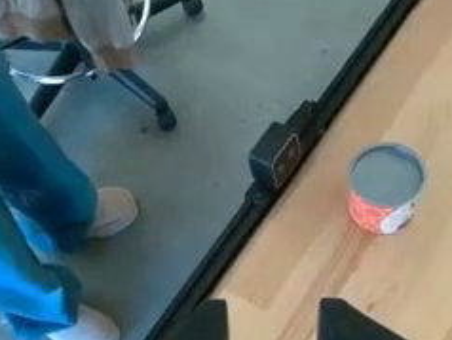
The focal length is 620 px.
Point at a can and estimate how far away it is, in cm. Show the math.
Position in the image: (388, 168)
Edge pixels: (387, 143), (387, 234)
Apparent size = 234 - 143 = 91 px
True size ≈ 8.1 cm
Distance from the camera = focal length * true size / apparent size = 620 * 8.1 / 91 = 55.2 cm
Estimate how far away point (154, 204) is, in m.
1.543
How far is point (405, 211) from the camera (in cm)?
53.4
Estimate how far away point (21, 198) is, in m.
1.227
